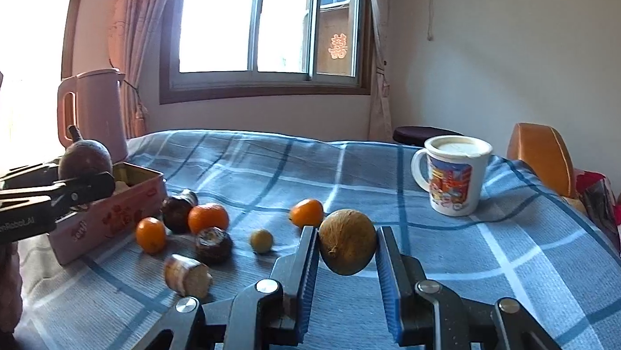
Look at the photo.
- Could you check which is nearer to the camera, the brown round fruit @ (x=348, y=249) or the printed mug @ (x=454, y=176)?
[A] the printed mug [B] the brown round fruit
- B
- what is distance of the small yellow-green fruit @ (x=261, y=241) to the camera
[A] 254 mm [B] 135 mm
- A
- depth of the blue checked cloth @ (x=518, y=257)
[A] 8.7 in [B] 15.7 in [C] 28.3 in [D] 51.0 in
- A
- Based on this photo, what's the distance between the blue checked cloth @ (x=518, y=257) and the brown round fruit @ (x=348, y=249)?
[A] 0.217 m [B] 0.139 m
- A
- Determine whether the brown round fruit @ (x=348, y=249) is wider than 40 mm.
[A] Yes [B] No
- B
